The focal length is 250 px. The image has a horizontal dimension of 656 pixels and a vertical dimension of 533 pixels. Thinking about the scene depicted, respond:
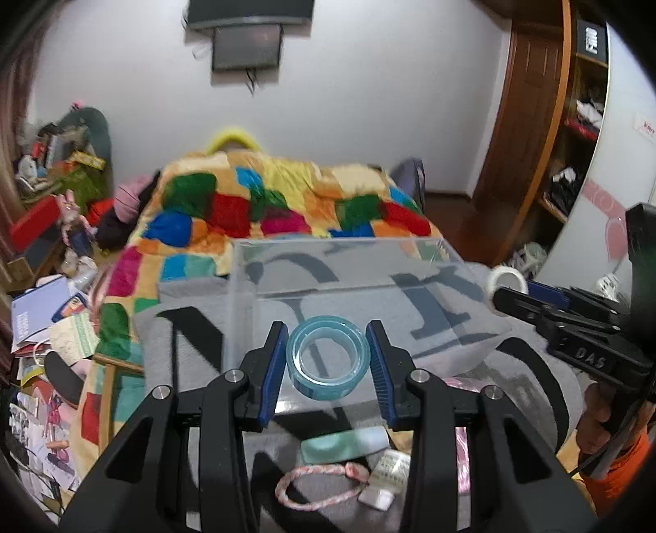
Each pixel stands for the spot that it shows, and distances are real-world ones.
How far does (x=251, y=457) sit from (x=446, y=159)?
7.796 feet

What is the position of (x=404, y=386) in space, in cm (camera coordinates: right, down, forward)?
(2.4, 3.9, 7.1)

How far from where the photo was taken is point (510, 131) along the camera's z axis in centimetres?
152.4

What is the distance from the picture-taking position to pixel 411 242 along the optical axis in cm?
29.7

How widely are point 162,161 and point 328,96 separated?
45.55 inches

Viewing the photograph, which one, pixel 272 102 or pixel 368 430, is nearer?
pixel 368 430

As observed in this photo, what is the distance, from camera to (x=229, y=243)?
2.022ft

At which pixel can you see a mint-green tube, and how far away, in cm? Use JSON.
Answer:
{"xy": [342, 443], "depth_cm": 16.4}

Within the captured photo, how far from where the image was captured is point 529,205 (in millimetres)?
1039

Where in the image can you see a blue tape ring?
(327, 363)

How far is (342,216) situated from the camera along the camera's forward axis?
30.64 inches

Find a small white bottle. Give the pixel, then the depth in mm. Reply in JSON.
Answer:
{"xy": [388, 478], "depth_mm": 132}

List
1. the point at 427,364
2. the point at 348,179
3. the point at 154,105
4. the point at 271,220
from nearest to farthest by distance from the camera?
the point at 427,364 < the point at 271,220 < the point at 348,179 < the point at 154,105

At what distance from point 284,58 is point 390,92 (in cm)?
76.4

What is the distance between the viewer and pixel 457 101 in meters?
1.552

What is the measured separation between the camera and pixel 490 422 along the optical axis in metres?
0.049

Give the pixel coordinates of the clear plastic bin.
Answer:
[349, 283]

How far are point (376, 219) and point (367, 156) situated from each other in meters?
1.247

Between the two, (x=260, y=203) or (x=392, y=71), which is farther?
(x=392, y=71)

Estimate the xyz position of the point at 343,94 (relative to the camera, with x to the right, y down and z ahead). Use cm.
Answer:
(10.3, -112.5, 137.8)

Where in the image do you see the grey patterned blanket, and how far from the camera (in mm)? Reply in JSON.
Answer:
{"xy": [197, 345], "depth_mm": 226}

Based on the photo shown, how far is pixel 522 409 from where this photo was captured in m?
0.187
